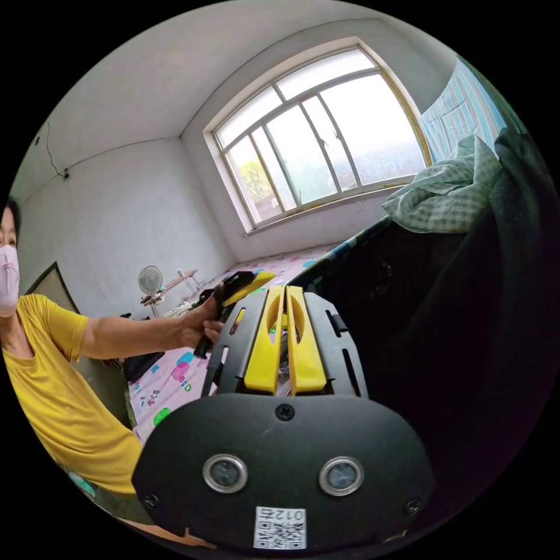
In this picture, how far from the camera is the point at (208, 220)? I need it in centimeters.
Approx. 254.6 centimeters

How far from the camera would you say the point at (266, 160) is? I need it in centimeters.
Approx. 183.6 centimeters

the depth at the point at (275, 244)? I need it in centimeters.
Approx. 235.4 centimeters

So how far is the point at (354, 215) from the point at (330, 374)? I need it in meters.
Approx. 1.806 meters

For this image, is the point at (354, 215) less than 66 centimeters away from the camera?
No

